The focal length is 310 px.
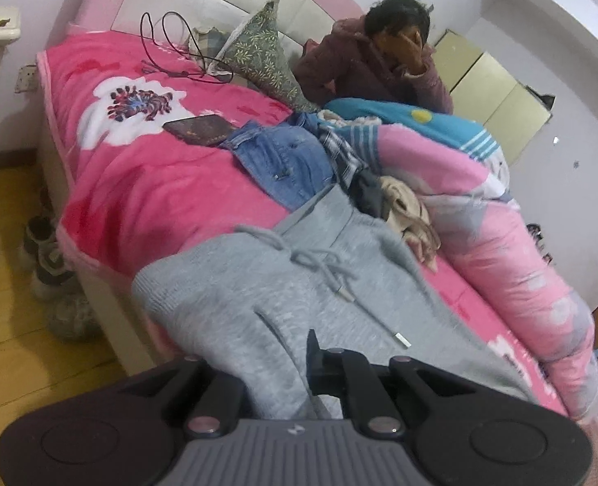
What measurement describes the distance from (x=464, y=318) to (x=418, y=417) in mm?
619

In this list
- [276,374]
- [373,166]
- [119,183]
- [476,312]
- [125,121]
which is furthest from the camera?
[373,166]

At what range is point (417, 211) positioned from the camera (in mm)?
631

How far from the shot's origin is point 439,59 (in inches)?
76.55

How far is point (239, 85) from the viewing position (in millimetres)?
723

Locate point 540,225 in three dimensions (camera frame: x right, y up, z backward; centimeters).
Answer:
(208.4, 19.1, -203.2)

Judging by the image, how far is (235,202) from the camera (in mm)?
319

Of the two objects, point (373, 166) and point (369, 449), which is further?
point (373, 166)

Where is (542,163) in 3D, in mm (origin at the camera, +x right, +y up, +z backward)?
(2089, 722, -1940)

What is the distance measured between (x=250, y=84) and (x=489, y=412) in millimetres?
861

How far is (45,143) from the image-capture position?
39.6cm

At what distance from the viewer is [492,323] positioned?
0.663 metres

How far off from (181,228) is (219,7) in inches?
33.97

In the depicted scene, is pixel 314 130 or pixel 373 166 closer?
pixel 314 130

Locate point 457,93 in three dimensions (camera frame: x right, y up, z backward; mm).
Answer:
(1201, 1154, -1892)

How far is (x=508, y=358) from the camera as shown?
1.925ft

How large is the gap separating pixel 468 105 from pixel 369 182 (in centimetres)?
198.8

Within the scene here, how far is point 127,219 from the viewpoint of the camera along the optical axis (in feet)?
0.868

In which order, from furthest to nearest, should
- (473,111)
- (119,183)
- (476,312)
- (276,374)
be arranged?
(473,111)
(476,312)
(119,183)
(276,374)

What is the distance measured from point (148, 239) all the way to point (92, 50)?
1.585ft

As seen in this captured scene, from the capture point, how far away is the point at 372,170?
2.597 ft

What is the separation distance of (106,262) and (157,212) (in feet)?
0.310

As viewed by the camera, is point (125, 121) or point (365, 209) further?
point (365, 209)
